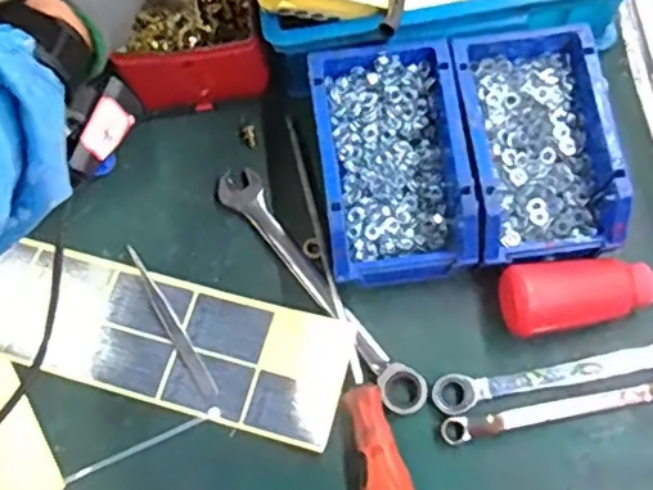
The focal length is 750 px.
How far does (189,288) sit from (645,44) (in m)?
0.426

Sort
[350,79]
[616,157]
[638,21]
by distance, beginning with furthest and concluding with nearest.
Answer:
[638,21] → [350,79] → [616,157]

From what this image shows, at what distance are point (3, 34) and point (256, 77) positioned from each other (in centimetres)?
23.1

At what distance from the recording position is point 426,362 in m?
0.546

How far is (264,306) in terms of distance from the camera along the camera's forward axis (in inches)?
21.55

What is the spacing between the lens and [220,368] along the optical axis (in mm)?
538

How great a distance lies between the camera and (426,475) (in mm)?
505

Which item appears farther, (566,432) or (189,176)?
(189,176)

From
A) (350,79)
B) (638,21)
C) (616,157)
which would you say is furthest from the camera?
(638,21)

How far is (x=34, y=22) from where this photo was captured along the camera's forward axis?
412 mm

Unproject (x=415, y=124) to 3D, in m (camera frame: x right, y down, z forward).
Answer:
(0.067, -0.089, 0.551)

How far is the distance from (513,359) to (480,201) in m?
0.121

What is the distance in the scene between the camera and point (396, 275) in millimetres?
528

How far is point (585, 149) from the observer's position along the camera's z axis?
0.535m

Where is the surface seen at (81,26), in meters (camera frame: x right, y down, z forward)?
(-0.141, -0.126, 0.442)

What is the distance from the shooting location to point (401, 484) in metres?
0.481

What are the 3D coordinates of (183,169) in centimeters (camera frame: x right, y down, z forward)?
(-11.1, -5.9, 59.2)

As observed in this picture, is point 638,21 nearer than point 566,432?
No

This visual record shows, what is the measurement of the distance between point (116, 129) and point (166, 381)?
7.25 inches

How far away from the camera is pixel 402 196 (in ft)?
1.807

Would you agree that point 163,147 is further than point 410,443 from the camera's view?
Yes

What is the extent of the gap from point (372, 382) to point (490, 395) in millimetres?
83

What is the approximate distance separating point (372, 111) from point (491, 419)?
0.772 ft
